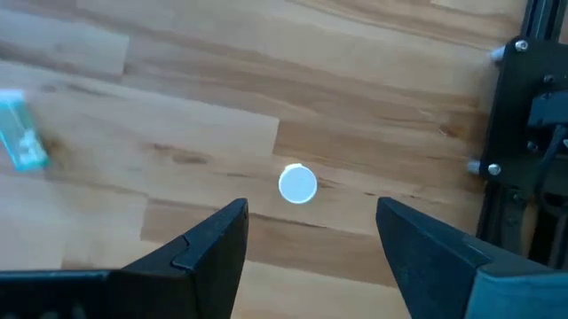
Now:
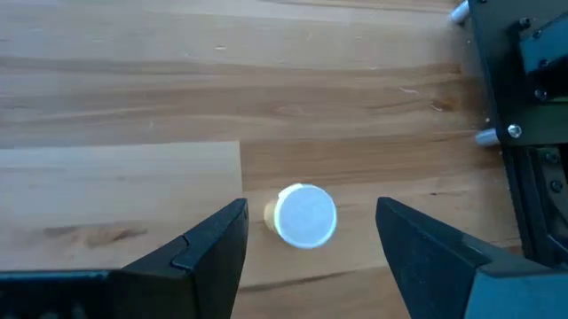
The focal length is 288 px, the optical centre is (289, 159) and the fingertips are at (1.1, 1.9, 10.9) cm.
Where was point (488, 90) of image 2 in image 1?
[487, 131]
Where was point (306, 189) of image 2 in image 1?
[302, 169]
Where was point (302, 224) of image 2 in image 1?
[295, 188]
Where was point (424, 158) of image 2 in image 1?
[415, 168]
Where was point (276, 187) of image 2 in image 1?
[296, 157]
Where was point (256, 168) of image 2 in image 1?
[285, 141]
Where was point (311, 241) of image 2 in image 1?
[298, 200]
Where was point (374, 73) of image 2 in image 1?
[401, 92]
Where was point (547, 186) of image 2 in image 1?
[503, 219]
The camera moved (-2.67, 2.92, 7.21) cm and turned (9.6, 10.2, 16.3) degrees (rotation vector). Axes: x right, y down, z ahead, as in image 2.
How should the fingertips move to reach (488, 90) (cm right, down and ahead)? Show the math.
Match in image 1: (487, 131)
Lens distortion: small
Without the rotation = (487, 131) rotated by (-9.6, -10.2, -16.3) degrees = (410, 137)
Shift in x = 410 − 488 = -78 px
Pixels from centre = 410 − 289 = 121 px
Depth = (focal length × move right − pixels from centre × move ahead) / shift = (288 × (-2.67) − 121 × 7.21) / (-78) = (-768.96 − 872.41) / (-78) = -1641.37 / (-78) = 21.0 cm
Right of the camera ≈ 14.7 cm
Down from the camera ≈ -5.1 cm
Offset = (right, down, depth) − fingertips = (14.7, -5.1, 21.0) − (1.1, 1.9, 10.9) = (13.6, -7.0, 10.1) cm
Between the fingers? no
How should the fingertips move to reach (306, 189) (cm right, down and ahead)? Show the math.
Match in image 1: (302, 169)
Lens distortion: small
Without the rotation = (302, 169) rotated by (-9.6, -10.2, -16.3) degrees = (260, 221)
Shift in x = 260 − 306 = -46 px
Pixels from centre = 260 − 289 = -29 px
Depth = (focal length × move right − pixels from centre × move ahead) / shift = (288 × (-2.67) − (-29) × 7.21) / (-46) = (-768.96 − (-209.09)) / (-46) = -559.87 / (-46) = 12.2 cm
Right of the camera = (x − centre x) × depth / focal length = (306 − 289) × 12.2 / 288 = 0.7 cm
Down from the camera = (y − centre y) × depth / focal length = (189 − 159) × 12.2 / 288 = 1.3 cm
Offset = (right, down, depth) − fingertips = (0.7, 1.3, 12.2) − (1.1, 1.9, 10.9) = (-0.4, -0.6, 1.3) cm
Between the fingers? maybe
